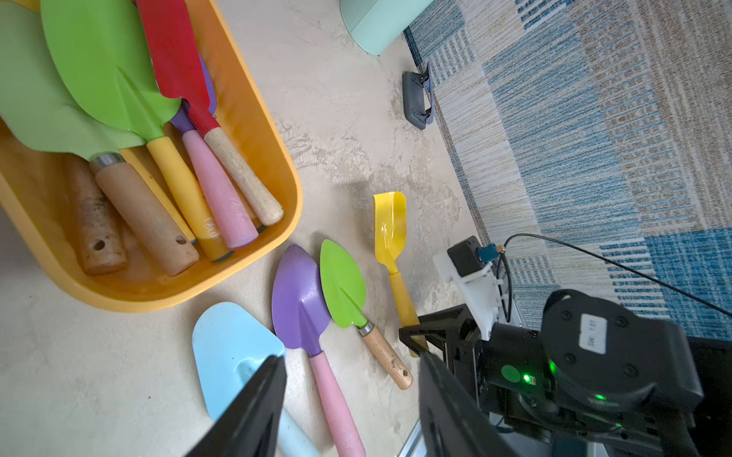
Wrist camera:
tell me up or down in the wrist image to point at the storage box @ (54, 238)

Up

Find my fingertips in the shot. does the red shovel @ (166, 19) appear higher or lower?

Higher

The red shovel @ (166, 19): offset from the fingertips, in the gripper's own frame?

Left by 0.150m, up by 0.131m, forward by 0.189m

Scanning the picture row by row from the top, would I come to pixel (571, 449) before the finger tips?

No

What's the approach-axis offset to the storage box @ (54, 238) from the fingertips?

0.064m

